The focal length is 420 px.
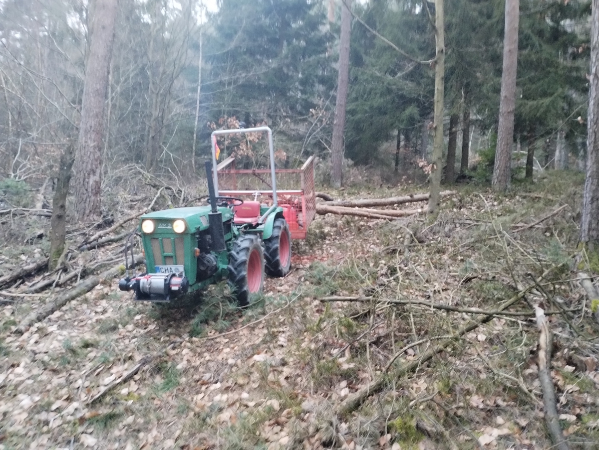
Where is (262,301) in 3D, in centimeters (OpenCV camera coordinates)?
(-48, 99, 541)

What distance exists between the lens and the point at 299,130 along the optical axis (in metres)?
21.4

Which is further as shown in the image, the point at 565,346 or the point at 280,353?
the point at 280,353

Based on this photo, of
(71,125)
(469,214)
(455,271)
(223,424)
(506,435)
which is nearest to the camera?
(506,435)

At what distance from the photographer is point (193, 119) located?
69.1ft

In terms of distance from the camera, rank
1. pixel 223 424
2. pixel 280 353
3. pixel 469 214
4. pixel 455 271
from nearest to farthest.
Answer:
pixel 223 424
pixel 280 353
pixel 455 271
pixel 469 214

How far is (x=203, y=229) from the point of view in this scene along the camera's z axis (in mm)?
4949

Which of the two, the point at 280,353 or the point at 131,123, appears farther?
the point at 131,123

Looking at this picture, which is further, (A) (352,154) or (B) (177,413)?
(A) (352,154)

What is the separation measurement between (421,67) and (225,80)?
9105mm

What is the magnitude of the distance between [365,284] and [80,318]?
3.76 metres

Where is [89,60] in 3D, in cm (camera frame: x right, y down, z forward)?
(-508, -399, 1011)

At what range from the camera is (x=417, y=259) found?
618cm

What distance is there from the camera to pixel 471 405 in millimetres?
3123

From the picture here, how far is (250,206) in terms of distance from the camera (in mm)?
6836

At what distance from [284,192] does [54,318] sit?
419 centimetres

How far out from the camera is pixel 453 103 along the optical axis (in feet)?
48.6

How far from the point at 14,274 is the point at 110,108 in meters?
11.4

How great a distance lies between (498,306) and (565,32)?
12.5 m

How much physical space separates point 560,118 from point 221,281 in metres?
11.3

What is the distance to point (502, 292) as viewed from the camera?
178 inches

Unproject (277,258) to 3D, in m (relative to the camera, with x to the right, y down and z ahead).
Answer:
(-0.34, 0.53, 6.57)

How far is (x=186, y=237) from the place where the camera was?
4.67 meters
